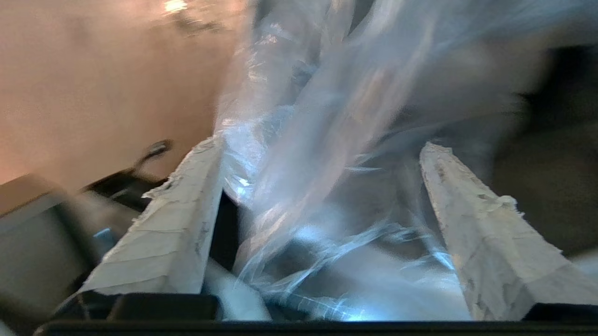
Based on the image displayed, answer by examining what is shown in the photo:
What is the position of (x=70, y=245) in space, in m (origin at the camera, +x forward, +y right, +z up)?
(1.507, -1.161, -0.388)

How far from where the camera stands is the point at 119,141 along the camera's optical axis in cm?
88.7

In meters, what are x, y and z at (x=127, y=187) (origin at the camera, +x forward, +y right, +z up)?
(0.532, -0.306, -0.034)

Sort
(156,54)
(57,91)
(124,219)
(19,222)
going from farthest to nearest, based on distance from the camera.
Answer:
(19,222) → (57,91) → (156,54) → (124,219)

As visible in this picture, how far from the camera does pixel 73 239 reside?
1512 millimetres

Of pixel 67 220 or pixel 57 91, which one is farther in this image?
pixel 67 220

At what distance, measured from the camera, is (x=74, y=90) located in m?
0.849

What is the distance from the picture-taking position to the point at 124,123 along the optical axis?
2.704 feet

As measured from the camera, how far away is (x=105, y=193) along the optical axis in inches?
20.41

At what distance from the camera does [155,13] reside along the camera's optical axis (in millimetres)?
581

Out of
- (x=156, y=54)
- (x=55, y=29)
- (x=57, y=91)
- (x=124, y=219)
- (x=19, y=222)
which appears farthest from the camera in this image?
(x=19, y=222)

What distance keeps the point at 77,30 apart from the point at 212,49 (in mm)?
418

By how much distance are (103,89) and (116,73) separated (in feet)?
0.316

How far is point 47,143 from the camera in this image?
1.115m

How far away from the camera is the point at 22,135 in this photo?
1.194 metres

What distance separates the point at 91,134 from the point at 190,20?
620 millimetres

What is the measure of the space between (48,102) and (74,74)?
9.89 inches

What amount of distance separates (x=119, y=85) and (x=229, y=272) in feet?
1.919

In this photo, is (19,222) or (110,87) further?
(19,222)

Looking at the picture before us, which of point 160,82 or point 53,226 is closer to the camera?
point 160,82

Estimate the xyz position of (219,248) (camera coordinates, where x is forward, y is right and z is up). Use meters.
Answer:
(0.457, -0.123, -0.120)

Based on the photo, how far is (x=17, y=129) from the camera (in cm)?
118.1

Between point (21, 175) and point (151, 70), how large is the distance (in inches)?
52.32
